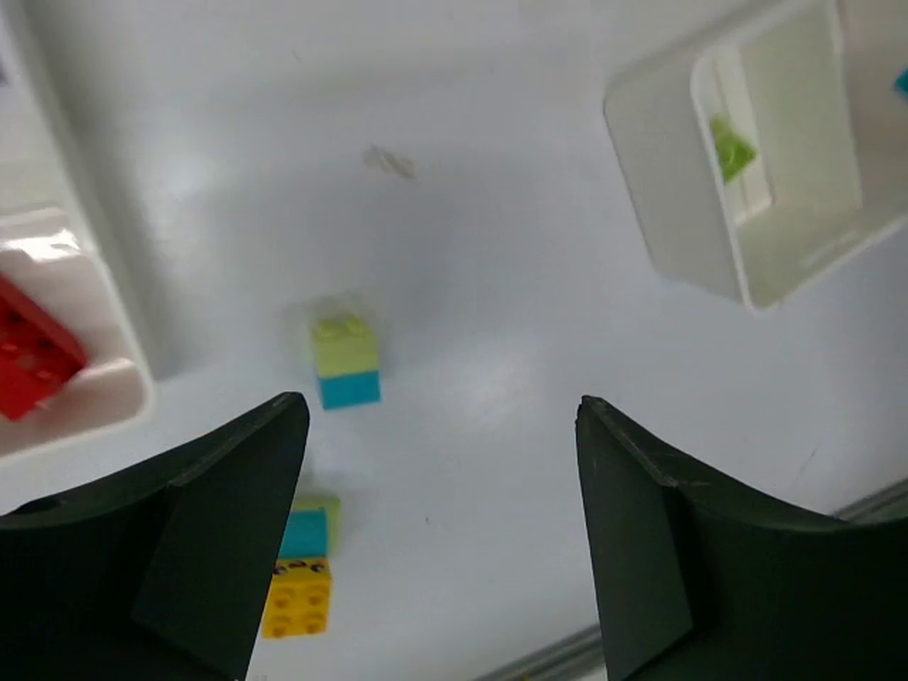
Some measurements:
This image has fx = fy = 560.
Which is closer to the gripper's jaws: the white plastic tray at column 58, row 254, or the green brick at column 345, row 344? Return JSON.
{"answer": "green brick"}
